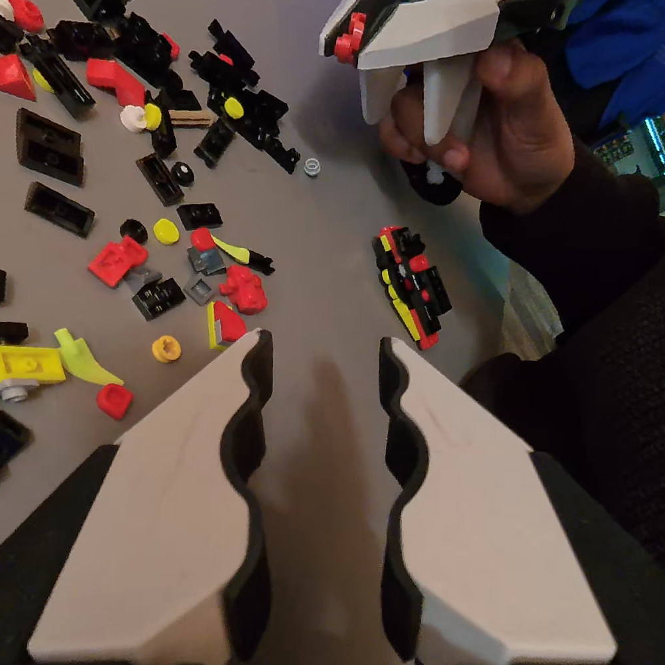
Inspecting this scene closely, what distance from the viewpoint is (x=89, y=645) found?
60 mm

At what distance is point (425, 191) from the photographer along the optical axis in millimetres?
345

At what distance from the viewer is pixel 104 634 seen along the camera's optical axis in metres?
0.061

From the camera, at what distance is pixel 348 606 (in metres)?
0.175

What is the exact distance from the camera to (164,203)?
0.183 metres

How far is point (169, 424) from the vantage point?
0.099 m

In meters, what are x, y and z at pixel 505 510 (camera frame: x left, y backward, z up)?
(-0.027, -0.079, -0.028)

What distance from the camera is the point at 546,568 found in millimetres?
70

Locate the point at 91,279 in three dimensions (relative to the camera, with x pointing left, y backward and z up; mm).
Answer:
(67, -151, 13)

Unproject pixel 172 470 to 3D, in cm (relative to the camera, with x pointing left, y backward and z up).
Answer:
(2.7, -8.8, -2.4)

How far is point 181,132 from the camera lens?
206mm

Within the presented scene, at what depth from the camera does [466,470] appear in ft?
0.289
